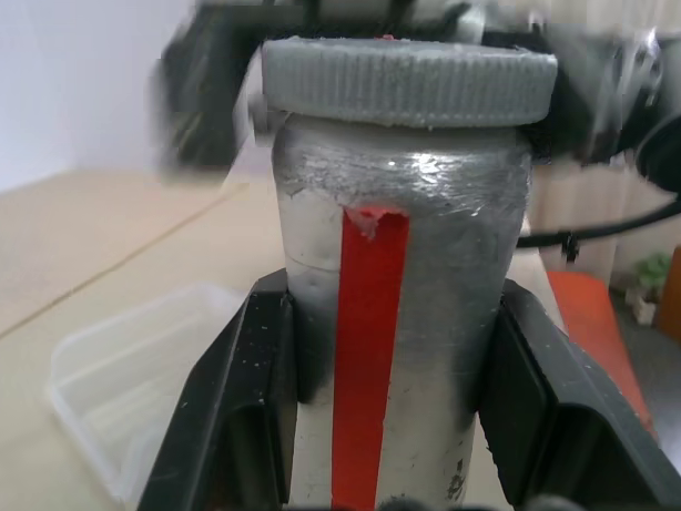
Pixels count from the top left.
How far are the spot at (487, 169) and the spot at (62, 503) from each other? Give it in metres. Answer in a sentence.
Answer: The actual distance between the spot at (487, 169) and the spot at (62, 503) is close to 0.217 m.
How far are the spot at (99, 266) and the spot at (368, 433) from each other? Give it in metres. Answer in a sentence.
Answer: The actual distance between the spot at (99, 266) and the spot at (368, 433) is close to 0.401 m.
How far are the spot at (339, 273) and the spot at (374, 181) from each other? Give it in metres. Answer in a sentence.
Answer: The actual distance between the spot at (339, 273) and the spot at (374, 181) is close to 0.015 m.
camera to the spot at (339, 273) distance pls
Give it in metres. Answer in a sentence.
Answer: Seen from the camera, the spot at (339, 273) lies at a depth of 0.067 m.
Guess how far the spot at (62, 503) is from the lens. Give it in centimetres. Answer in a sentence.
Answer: The spot at (62, 503) lies at roughly 18.1 cm from the camera.
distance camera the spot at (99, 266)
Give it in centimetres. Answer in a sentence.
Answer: The z-distance from the camera to the spot at (99, 266) is 40.6 cm.
